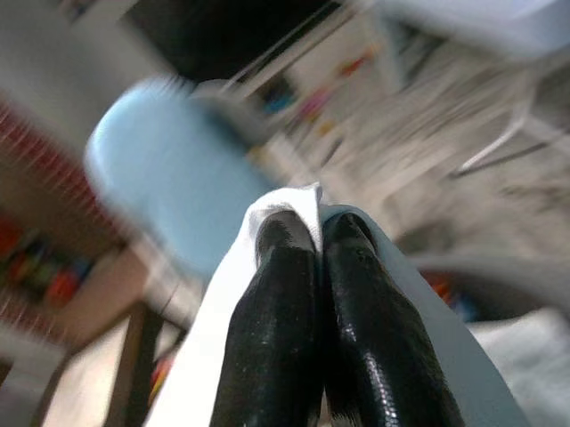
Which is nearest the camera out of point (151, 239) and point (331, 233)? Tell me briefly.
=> Point (331, 233), by the look of it.
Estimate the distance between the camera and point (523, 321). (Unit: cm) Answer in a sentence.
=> I'd estimate 24.7 cm.
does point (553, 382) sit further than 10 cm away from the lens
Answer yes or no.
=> yes
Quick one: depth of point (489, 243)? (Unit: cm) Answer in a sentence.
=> It's 94.0 cm away.
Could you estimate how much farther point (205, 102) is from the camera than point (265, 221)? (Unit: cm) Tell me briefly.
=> 74.8 cm, approximately.
